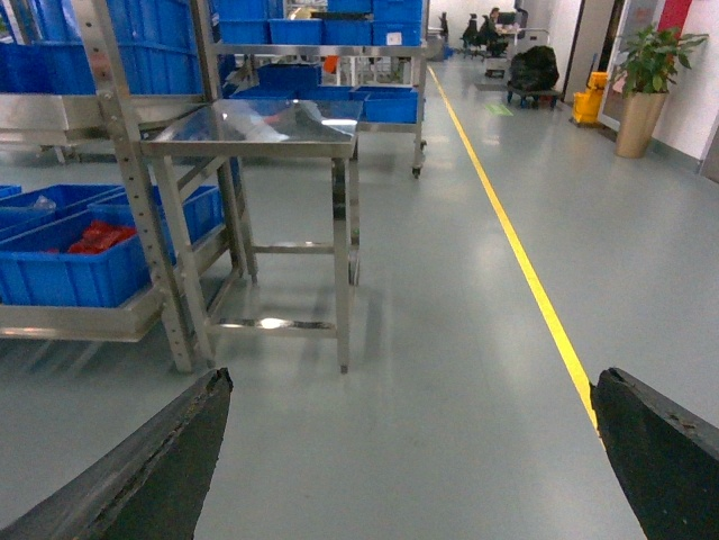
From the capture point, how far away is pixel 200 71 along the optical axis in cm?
159.9

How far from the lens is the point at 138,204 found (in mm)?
1181

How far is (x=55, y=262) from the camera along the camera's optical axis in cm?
118.1

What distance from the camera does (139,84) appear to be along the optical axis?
136.1cm

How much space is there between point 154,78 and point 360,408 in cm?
121.0

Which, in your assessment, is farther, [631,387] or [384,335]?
[384,335]

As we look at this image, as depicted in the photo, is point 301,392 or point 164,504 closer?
point 164,504

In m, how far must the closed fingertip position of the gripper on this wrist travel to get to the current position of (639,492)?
0.049

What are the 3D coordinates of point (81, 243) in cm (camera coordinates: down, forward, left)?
(-12.3, 148.6, 94.4)

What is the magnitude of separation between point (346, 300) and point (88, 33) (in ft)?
2.953

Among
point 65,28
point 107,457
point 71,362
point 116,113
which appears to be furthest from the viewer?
point 71,362

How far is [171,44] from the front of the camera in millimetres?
1479

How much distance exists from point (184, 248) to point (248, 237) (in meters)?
0.626

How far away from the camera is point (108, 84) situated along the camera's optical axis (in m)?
1.028

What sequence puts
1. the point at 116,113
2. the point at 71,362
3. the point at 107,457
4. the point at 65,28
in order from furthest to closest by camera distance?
the point at 71,362
the point at 65,28
the point at 116,113
the point at 107,457

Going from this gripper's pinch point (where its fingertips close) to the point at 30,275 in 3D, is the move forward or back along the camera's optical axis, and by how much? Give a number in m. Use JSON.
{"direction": "forward", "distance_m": 1.104}

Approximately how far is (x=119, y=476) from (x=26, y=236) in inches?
62.85

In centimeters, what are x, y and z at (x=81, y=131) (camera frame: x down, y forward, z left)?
(-33.7, 100.8, 64.1)

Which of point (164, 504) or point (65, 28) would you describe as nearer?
point (164, 504)

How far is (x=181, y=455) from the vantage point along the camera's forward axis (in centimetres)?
7.9

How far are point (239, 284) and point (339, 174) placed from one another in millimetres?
1060

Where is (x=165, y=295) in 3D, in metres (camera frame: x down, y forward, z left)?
(0.044, 1.340, 0.598)

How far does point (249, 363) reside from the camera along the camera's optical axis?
157.2 cm

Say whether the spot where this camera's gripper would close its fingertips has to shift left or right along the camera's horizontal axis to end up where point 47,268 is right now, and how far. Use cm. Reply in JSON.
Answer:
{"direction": "left", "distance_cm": 85.6}

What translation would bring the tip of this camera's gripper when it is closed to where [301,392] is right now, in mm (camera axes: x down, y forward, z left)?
(337, 1356, 219)

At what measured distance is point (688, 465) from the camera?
0.074 m

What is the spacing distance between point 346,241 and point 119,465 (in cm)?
119.0
